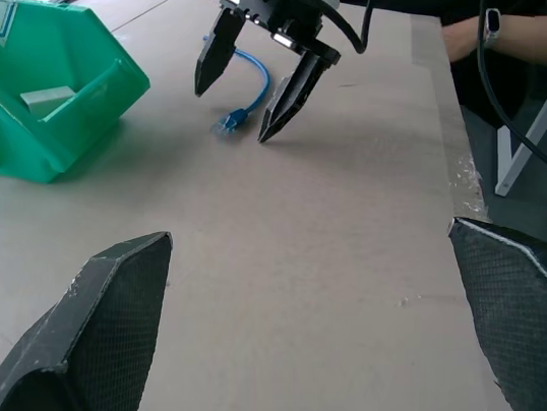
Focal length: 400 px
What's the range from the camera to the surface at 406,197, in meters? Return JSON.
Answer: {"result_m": 0.270}
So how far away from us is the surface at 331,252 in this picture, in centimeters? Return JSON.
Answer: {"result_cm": 22.6}
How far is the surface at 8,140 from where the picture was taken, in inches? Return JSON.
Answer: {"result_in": 8.7}
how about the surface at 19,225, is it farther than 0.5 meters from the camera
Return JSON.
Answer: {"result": false}
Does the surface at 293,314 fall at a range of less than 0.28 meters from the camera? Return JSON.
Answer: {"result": true}
